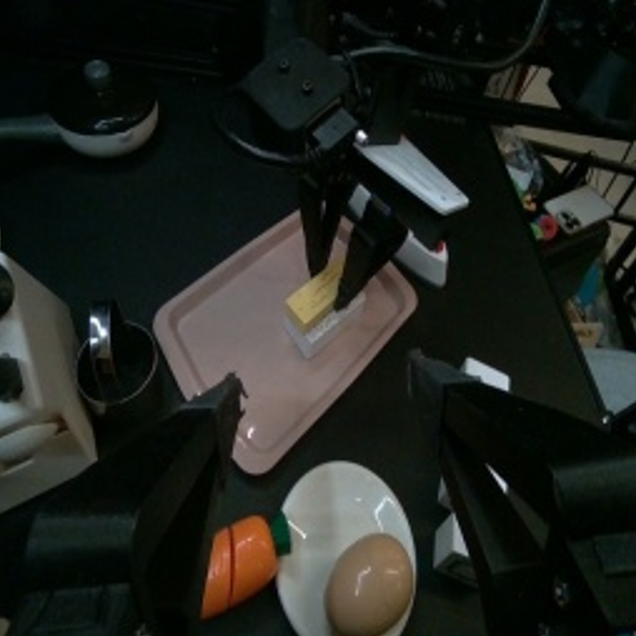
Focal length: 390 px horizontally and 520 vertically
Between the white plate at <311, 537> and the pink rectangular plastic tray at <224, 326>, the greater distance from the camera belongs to the pink rectangular plastic tray.
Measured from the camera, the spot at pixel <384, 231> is 28.8 cm away.
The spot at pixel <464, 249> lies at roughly 50.1 cm from the camera.
